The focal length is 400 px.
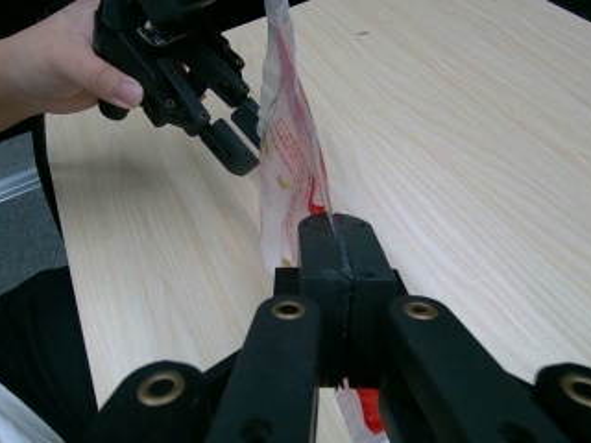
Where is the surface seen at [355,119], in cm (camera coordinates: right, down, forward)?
(5.9, -10.0, 39.3)

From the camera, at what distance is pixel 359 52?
0.45 meters

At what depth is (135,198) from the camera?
36.4 centimetres

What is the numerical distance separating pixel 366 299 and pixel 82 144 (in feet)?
1.36

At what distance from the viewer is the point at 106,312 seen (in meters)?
0.30

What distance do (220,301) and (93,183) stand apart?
18.5 centimetres

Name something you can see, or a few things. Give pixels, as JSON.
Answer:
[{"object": "thin packet", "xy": [290, 157]}]

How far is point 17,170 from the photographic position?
1254 mm

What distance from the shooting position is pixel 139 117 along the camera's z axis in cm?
42.7

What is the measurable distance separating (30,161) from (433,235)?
1362 millimetres

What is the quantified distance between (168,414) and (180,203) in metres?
0.32

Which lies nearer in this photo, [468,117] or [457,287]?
[457,287]

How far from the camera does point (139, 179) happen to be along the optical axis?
37.6cm

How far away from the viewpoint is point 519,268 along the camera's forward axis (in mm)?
291

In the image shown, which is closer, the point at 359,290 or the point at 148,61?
the point at 359,290

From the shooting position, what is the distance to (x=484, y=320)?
27.2 centimetres

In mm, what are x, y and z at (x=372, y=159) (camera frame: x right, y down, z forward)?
(69, -56, 361)

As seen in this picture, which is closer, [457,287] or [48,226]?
[457,287]
